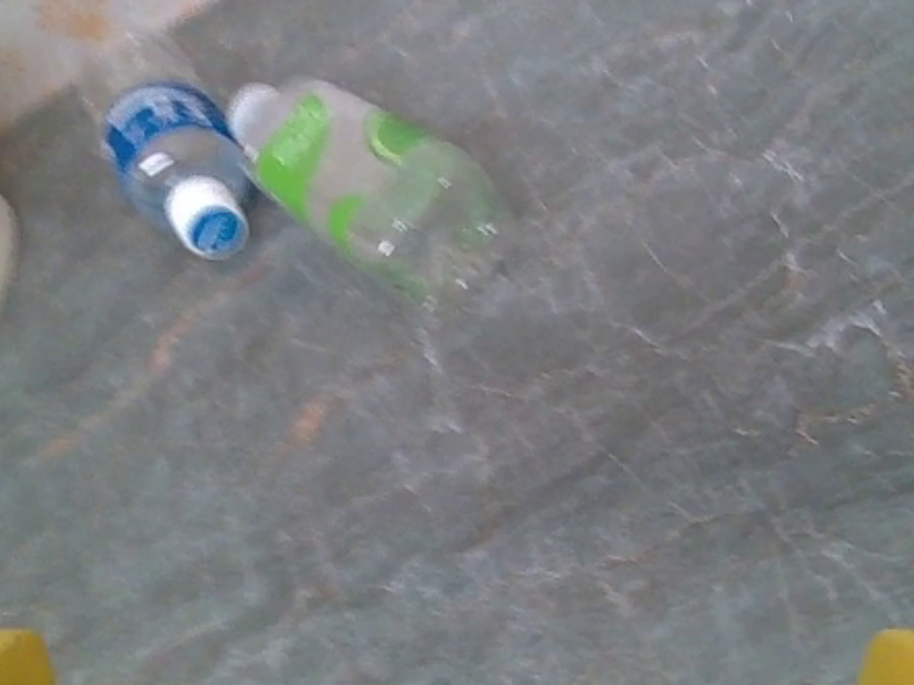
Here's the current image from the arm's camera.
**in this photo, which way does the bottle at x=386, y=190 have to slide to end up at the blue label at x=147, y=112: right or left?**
left

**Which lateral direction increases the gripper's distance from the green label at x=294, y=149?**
right

